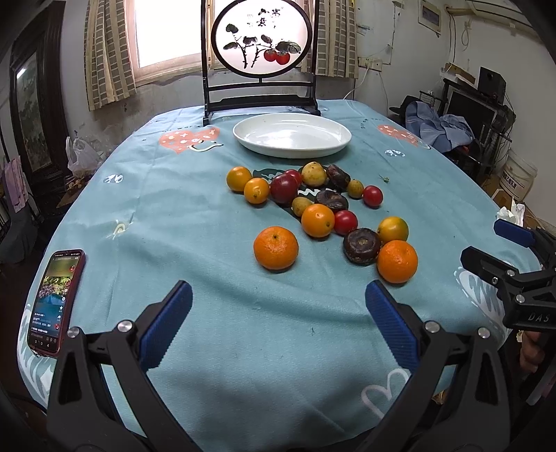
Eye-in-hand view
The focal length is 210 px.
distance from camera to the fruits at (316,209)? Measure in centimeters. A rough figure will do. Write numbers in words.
Twenty-three centimetres.
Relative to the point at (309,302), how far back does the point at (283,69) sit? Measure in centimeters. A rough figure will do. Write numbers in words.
Thirty-six centimetres.
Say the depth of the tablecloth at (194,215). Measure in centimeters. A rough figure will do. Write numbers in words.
Twenty-seven centimetres.
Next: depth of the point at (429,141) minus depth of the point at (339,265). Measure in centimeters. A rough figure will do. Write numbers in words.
Sixty-nine centimetres.
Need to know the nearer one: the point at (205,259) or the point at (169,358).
The point at (169,358).
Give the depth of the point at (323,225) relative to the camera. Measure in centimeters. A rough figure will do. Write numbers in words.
Twenty-three centimetres.
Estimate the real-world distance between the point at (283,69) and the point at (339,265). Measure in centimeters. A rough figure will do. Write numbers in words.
Sixty-one centimetres.
